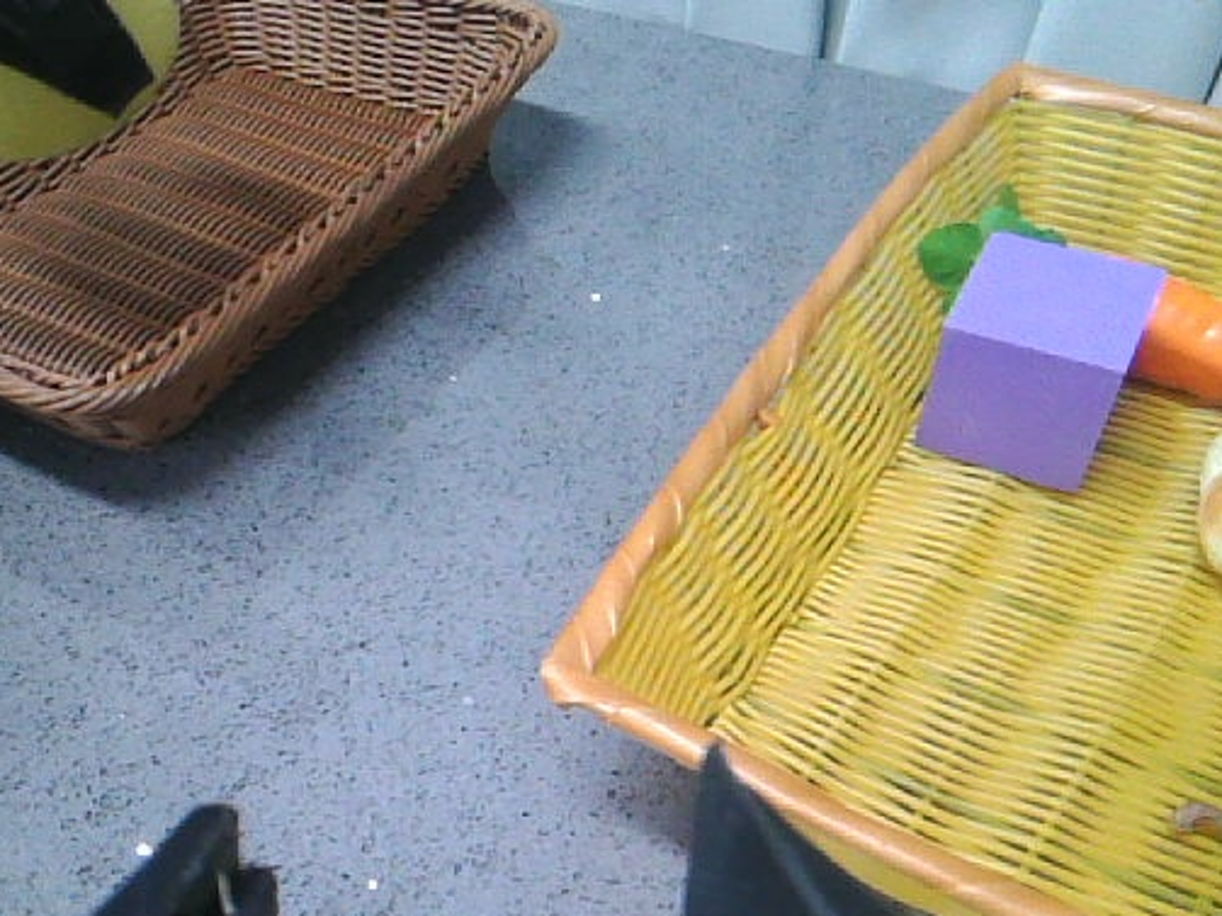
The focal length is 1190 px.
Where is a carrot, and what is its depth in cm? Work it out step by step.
Pixel: (1198, 329)
Edges: (1181, 392), (1213, 296)
Size in pixels = sqrt((1213 - 1181)^2 + (392 - 296)^2) = 101 px
Physical size: about 3.7 cm
Depth = focal length * physical size / size in pixels = 1190 * 3.7 / 101 = 43.6 cm
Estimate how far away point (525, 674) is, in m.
0.408
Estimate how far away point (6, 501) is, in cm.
48.0
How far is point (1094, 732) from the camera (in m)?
0.368
